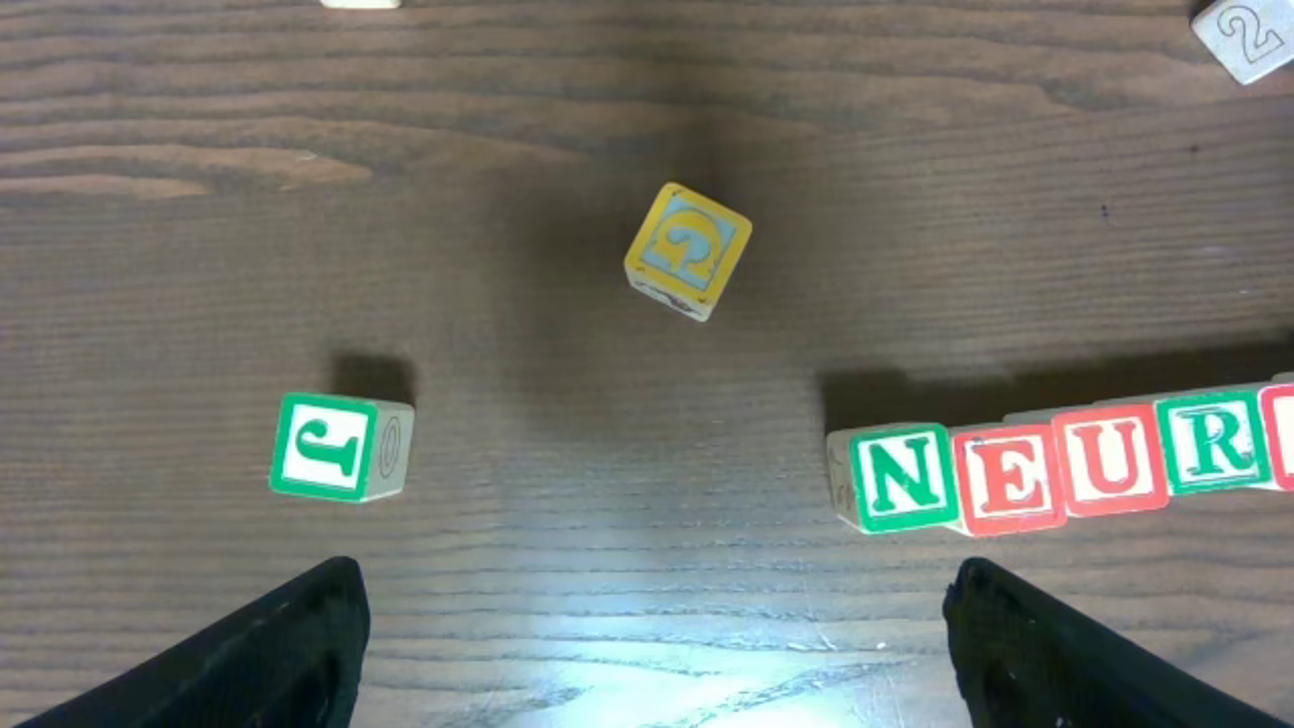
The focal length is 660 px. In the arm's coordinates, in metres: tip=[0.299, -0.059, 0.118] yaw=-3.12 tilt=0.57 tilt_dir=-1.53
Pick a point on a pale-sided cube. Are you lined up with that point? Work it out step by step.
Pale-sided cube: pixel (344, 441)
Spot straight below the gripper: (652, 507)
Error right in the picture ≈ -0.093 m
Error up in the picture ≈ 0.022 m
Picture right, in the arm's axes = (cos(yaw), sin(yaw)) = (cos(-3.12), sin(-3.12)) = (-1.000, -0.022)
Picture up, in the arm's axes = (-sin(yaw), cos(yaw)) = (0.022, -1.000)
Move = error right × picture right + error up × picture up = -0.093 × (-1.000, -0.022) + 0.022 × (0.022, -1.000) = (0.093, -0.020) m
Target = tip + move = (0.299, -0.059) + (0.093, -0.020) = (0.392, -0.079) m
Distance to move = √(0.093² + (-0.020)²) = 0.095 m
Lined up (within 0.02 m)? 0.095 ≥ 0.02, so no
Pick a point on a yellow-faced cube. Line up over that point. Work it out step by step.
Yellow-faced cube: pixel (690, 243)
Spot straight below the gripper: (652, 507)
Error right in the picture ≈ 0.011 m
Error up in the picture ≈ 0.082 m
Picture right, in the arm's axes = (cos(yaw), sin(yaw)) = (cos(-3.12), sin(-3.12)) = (-1.000, -0.022)
Picture up, in the arm's axes = (-sin(yaw), cos(yaw)) = (0.022, -1.000)
Move = error right × picture right + error up × picture up = 0.011 × (-1.000, -0.022) + 0.082 × (0.022, -1.000) = (-0.009, -0.082) m
Target = tip + move = (0.299, -0.059) + (-0.009, -0.082) = (0.290, -0.141) m
Distance to move = √((-0.009)² + (-0.082)²) = 0.082 m
Lined up already (within 0.02 m)? 0.082 ≥ 0.02, so no
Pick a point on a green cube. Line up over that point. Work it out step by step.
Green cube: pixel (1210, 423)
Spot straight below the gripper: (652, 507)
Error right in the picture ≈ 0.163 m
Error up in the picture ≈ 0.028 m
Picture right, in the arm's axes = (cos(yaw), sin(yaw)) = (cos(-3.12), sin(-3.12)) = (-1.000, -0.022)
Picture up, in the arm's axes = (-sin(yaw), cos(yaw)) = (0.022, -1.000)
Move = error right × picture right + error up × picture up = 0.163 × (-1.000, -0.022) + 0.028 × (0.022, -1.000) = (-0.162, -0.032) m
Target = tip + move = (0.299, -0.059) + (-0.162, -0.032) = (0.137, -0.091) m
Distance to move = √((-0.162)² + (-0.032)²) = 0.165 m
Lined up already (within 0.02 m)? 0.165 ≥ 0.02, so no
